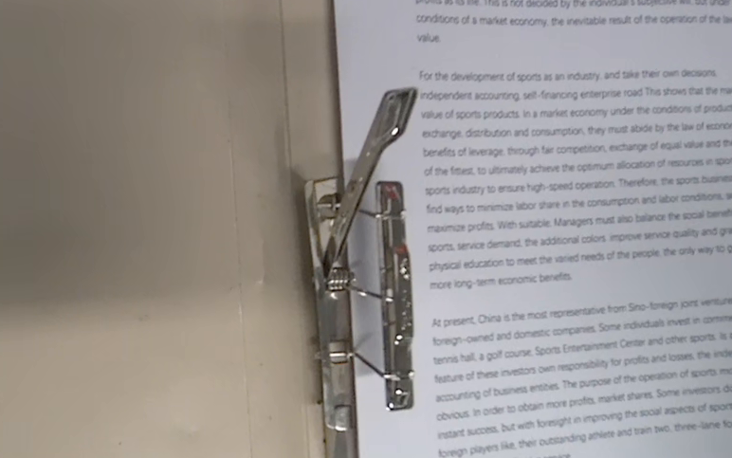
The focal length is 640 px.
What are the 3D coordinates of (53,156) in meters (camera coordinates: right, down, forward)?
(-0.104, -0.024, 0.201)

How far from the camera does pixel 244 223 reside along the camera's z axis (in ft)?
0.735

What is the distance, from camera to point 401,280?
0.776ft

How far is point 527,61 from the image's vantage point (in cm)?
27.3

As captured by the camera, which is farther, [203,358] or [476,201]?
[476,201]

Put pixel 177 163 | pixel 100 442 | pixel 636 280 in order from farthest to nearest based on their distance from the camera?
1. pixel 636 280
2. pixel 177 163
3. pixel 100 442

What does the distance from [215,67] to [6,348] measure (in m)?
0.116

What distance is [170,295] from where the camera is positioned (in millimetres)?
211

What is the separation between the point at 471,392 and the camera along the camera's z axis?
0.251m

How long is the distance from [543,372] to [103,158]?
17.8cm

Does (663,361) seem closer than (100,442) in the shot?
No

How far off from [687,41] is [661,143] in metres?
0.038

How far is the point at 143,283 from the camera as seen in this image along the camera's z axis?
0.208m

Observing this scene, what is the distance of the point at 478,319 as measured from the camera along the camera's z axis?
25.5cm

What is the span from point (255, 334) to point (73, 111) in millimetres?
95

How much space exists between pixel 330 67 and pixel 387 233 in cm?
6.0

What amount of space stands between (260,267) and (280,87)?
60 millimetres

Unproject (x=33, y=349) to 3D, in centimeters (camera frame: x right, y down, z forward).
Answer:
(-10.9, 3.6, 19.1)

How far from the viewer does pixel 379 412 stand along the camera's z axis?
0.236 metres

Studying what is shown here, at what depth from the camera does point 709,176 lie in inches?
11.78

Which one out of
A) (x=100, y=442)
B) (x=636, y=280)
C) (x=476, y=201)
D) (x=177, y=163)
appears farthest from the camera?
(x=636, y=280)

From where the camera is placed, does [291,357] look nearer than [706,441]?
Yes

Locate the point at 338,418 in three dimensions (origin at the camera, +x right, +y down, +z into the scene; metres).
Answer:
(-0.010, 0.064, 0.229)
